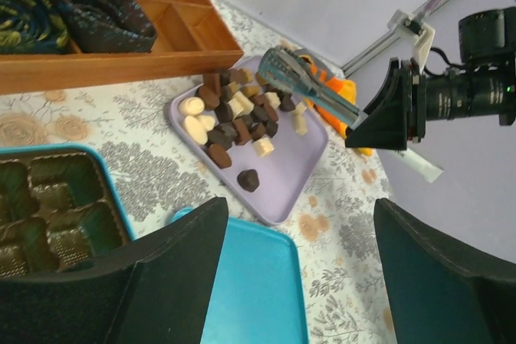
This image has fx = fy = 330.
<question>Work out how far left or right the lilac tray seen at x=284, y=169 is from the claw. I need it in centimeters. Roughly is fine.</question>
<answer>3 cm left</answer>
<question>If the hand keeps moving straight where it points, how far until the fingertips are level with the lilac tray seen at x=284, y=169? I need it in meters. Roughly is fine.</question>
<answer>~0.26 m</answer>
